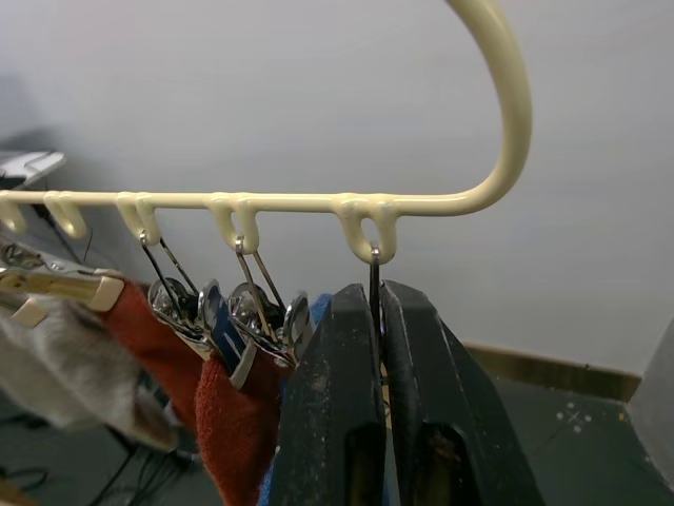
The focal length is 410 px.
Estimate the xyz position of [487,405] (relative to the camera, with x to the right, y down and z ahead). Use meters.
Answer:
(0.023, 0.024, 0.064)

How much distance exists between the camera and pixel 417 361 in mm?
70

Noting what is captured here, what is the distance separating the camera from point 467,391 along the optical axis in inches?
2.57

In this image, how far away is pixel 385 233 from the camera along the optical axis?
0.365ft

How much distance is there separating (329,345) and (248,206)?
0.067m

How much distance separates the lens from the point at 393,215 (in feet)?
0.353

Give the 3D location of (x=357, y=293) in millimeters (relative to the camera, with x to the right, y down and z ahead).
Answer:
(4, 9, 92)

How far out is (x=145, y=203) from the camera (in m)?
0.145

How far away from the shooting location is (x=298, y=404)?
6.4 cm

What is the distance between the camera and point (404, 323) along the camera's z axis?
7.9cm

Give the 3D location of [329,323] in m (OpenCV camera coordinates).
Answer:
(-0.002, 0.014, 0.080)

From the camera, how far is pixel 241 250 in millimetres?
141

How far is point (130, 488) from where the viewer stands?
36.72 inches

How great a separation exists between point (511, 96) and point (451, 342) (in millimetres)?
51
